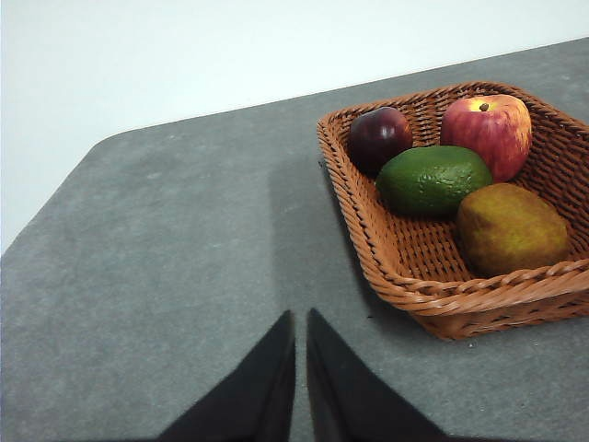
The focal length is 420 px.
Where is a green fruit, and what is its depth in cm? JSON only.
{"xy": [433, 180], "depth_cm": 30.7}
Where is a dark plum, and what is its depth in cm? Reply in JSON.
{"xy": [377, 137], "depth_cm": 38.0}
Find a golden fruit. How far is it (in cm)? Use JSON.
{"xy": [511, 229], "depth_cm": 24.6}
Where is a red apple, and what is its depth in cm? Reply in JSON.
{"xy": [488, 129], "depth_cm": 32.6}
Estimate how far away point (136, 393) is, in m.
0.26
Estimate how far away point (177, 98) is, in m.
0.69
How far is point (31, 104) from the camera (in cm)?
67.0
